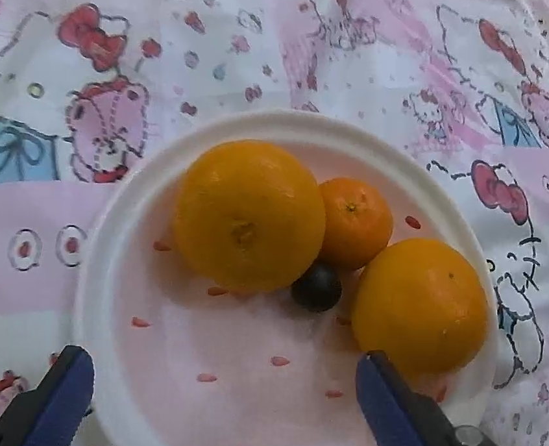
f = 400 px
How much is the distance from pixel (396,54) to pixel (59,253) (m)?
0.24 m
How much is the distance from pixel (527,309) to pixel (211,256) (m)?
0.19 m
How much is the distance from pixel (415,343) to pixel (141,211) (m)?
0.13 m
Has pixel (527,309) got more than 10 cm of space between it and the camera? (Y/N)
Y
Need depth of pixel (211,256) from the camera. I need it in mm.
150 mm
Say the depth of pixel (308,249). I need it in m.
0.16 m
